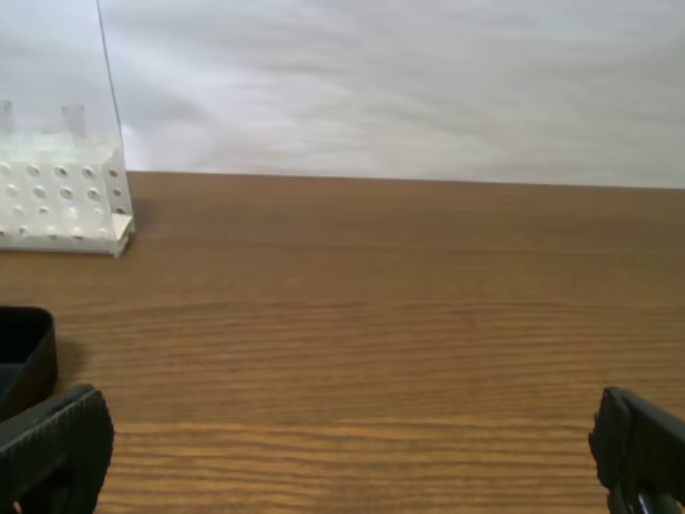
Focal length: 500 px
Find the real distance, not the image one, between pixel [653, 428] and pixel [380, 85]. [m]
0.55 metres.
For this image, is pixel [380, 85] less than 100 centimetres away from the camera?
Yes.
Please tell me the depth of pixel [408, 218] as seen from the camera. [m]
0.56 metres.
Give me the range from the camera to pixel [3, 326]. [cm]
32 centimetres.
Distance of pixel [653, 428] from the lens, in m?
0.08 metres.
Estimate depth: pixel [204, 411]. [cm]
31 centimetres.
